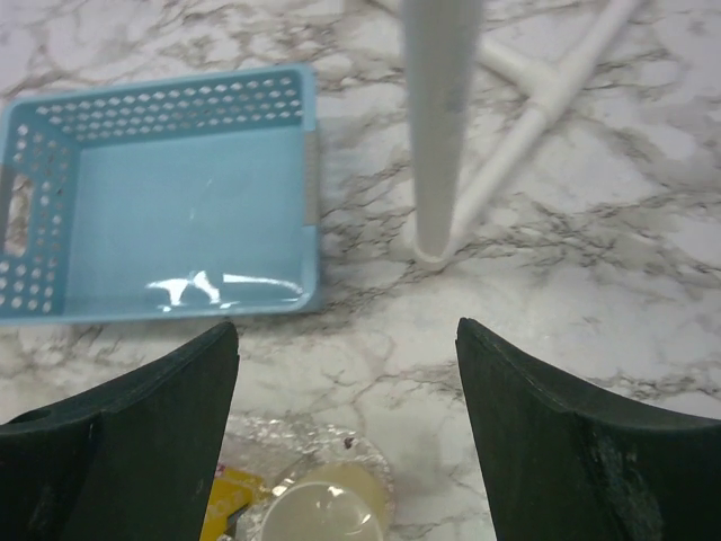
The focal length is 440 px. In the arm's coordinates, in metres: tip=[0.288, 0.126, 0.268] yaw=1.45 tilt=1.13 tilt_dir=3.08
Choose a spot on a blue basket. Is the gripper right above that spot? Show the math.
Blue basket: at (166, 192)
Where the gripper would land: (397, 366)
Offset right in the picture ~ -0.233 m
Offset up in the picture ~ 0.180 m
Picture right, in the arm's axes = (cos(yaw), sin(yaw)) = (cos(1.45), sin(1.45)) = (0.121, 0.993)
Picture up, in the arm's axes = (-sin(yaw), cos(yaw)) = (-0.993, 0.121)
Move = offset right * picture right + offset up * picture up = -0.233 * (0.121, 0.993) + 0.180 * (-0.993, 0.121) = (-0.207, -0.210) m
Target = tip + move = (0.288, 0.126) + (-0.207, -0.210) = (0.081, -0.084) m
Length of the move = sqrt((-0.207)**2 + (-0.210)**2) = 0.295 m
Lined up (within 0.02 m)? 0.295 >= 0.02, so no
